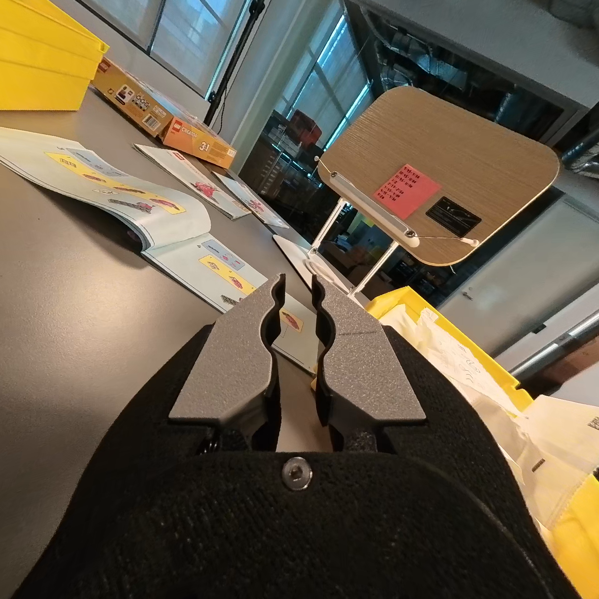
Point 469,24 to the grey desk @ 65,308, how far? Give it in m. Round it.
3.51
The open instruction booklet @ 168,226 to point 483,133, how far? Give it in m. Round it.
0.49
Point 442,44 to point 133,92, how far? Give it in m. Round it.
3.16
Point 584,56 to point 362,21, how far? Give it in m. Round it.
2.86
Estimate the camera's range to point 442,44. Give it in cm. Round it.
235
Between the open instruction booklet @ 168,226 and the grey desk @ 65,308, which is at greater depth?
open instruction booklet
